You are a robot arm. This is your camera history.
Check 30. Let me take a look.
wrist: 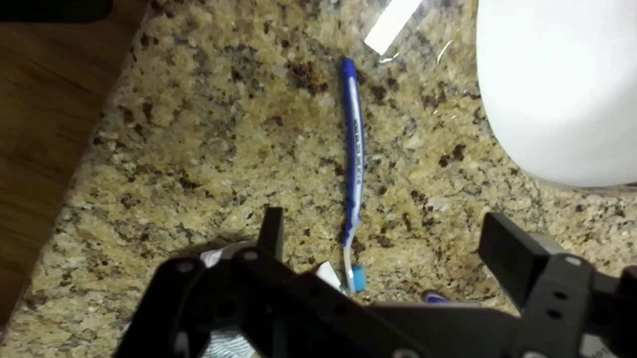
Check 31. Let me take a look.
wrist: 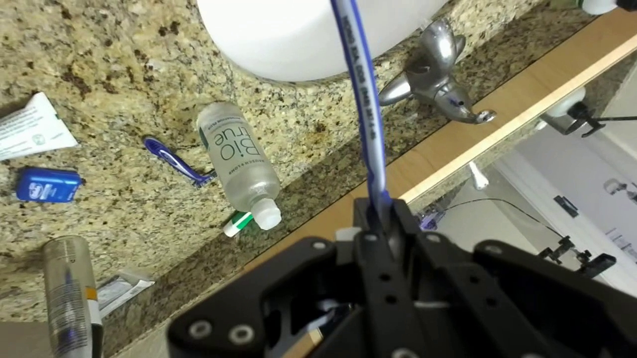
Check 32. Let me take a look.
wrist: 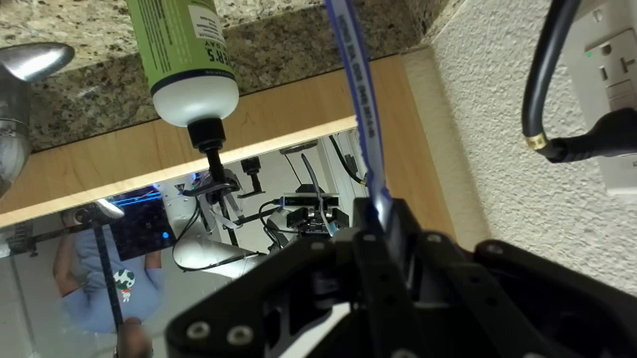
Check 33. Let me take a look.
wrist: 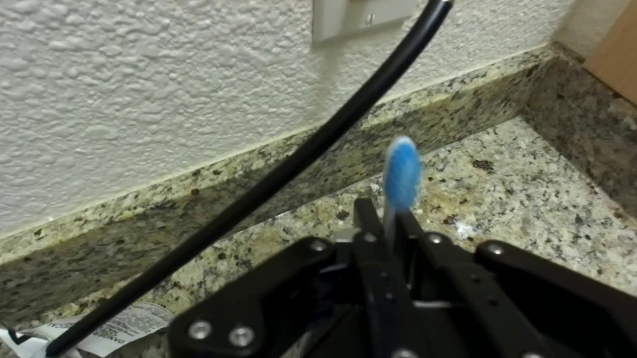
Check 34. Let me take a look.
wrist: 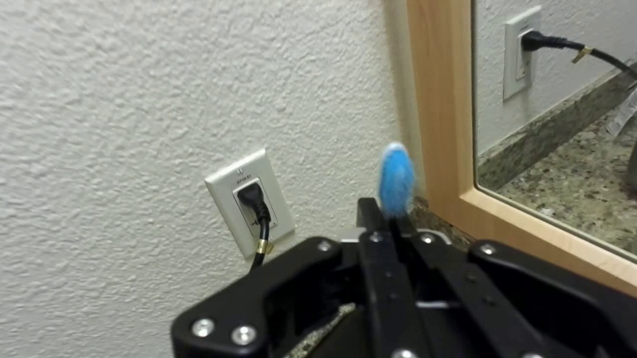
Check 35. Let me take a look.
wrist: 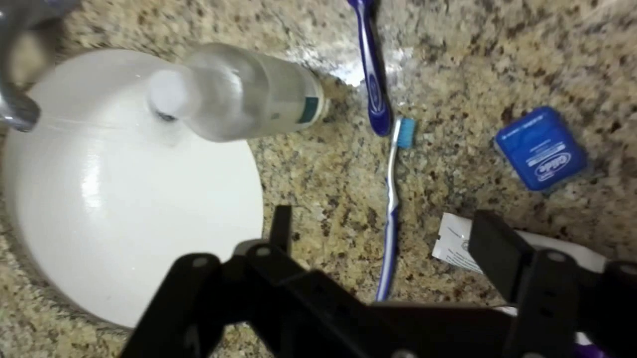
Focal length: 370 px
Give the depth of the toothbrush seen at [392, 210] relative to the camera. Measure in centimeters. 30.7
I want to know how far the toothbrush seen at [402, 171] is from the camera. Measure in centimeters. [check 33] 14.5
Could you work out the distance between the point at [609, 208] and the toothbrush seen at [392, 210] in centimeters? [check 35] 15.3
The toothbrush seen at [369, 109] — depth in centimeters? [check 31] 13.3
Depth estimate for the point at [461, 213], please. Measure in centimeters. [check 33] 32.0
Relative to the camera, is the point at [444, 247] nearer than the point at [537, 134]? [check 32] yes
